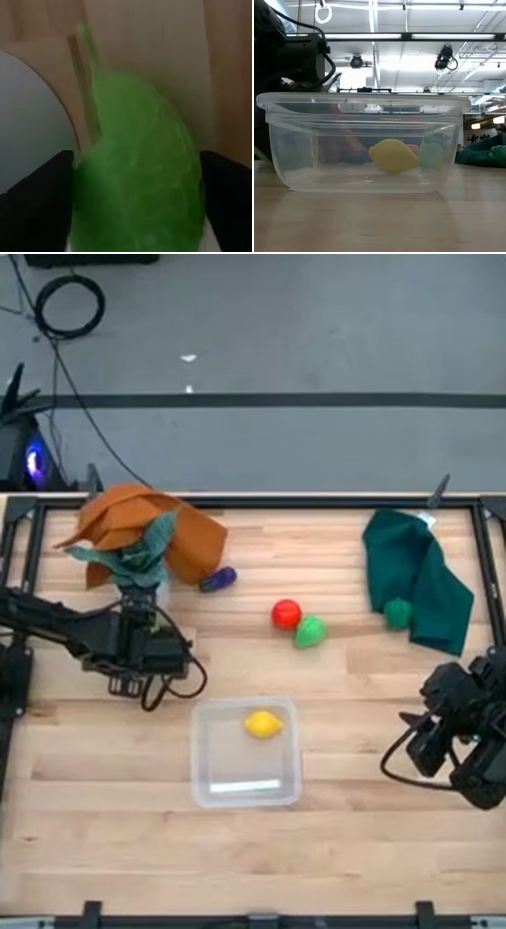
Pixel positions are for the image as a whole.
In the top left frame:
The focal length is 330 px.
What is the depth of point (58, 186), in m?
0.083
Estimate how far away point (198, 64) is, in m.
0.105
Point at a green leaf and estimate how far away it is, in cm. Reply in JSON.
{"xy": [136, 160], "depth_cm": 9.2}
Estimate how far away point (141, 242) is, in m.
0.091
